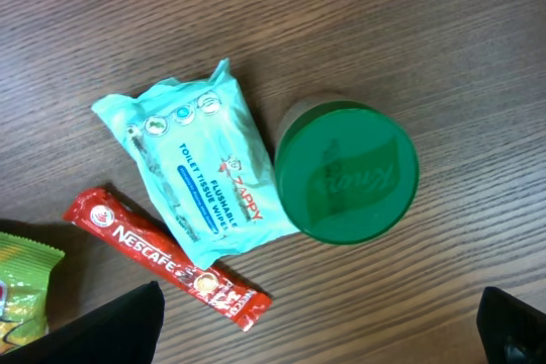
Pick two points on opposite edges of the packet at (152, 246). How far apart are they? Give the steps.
Real size ≈ 15.5 cm
Opposite edges: (75, 199), (261, 314)
Apparent size = √((261 - 75)² + (314 - 199)²) = 219 px
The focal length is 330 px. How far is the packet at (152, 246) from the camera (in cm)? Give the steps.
Distance = focal length · real size / apparent size = 330 · 15.5 / 219 = 23.4 cm
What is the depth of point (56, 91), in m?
0.20
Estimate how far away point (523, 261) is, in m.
0.28
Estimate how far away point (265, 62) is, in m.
0.21
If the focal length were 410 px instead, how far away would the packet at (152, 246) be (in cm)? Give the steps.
Distance = focal length · real size / apparent size = 410 · 15.5 / 219 = 29.0 cm
